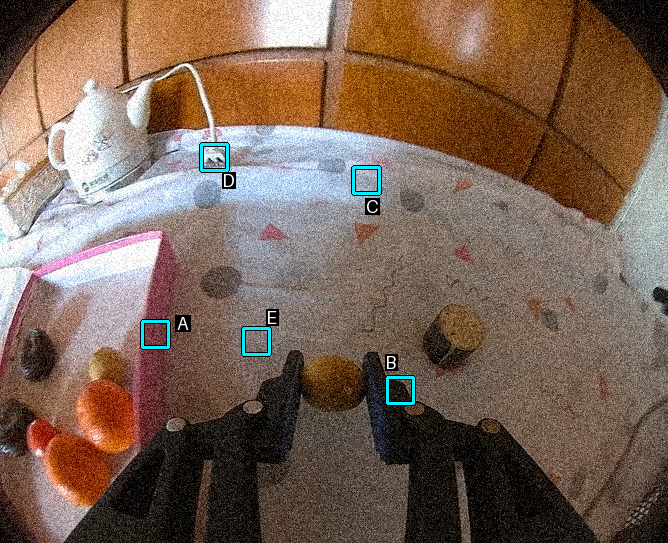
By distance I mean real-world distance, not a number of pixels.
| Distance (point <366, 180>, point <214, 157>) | 7 inches |
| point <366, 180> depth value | 10 inches |
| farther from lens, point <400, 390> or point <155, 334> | point <155, 334> |
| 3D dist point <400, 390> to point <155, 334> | 5 inches |
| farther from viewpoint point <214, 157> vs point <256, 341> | point <214, 157> |
